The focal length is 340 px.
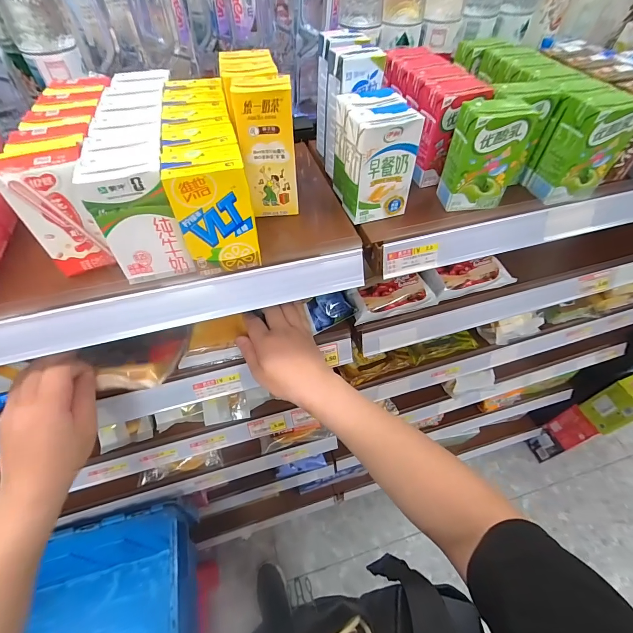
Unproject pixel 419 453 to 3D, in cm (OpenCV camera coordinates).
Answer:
(11.5, 15.3, 37.8)

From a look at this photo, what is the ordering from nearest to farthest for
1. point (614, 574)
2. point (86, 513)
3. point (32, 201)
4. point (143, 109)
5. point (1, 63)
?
point (32, 201)
point (143, 109)
point (1, 63)
point (86, 513)
point (614, 574)

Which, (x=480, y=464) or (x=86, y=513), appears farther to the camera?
(x=480, y=464)

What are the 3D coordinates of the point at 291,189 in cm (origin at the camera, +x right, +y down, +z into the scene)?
(-2.9, -14.3, 38.0)

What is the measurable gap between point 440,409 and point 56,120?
92.8 cm

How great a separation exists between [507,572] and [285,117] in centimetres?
47.4

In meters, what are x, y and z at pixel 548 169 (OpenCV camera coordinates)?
(0.277, -0.176, 0.405)

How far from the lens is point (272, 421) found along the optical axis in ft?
2.124

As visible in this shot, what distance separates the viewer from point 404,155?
350 millimetres

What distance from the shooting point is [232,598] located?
50.65 inches

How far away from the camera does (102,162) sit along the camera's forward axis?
274mm

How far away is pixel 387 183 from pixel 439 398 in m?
0.695

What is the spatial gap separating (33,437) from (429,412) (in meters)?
0.823

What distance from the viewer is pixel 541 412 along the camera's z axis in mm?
1433

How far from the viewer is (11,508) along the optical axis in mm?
311

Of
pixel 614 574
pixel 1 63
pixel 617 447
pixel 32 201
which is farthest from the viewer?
pixel 617 447

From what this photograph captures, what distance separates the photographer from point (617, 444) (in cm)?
162.6

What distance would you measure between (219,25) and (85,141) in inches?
11.36

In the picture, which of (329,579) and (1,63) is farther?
(329,579)

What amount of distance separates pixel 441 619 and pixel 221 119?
18.84 inches

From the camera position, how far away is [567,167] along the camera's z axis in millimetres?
384

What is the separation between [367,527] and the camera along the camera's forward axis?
1360 mm

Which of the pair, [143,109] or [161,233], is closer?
[161,233]
